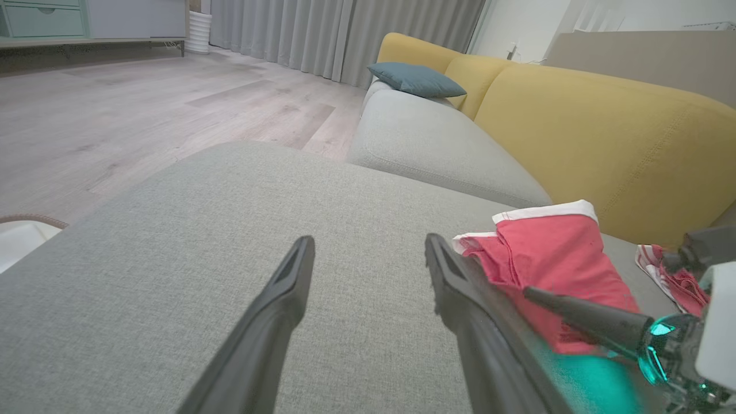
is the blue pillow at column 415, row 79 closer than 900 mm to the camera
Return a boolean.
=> false
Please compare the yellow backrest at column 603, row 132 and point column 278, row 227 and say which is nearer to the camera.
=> point column 278, row 227
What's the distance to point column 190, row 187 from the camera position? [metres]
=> 0.32 m
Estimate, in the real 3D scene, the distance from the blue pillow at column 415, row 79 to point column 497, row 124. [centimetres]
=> 59 cm
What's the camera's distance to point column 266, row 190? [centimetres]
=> 35 cm
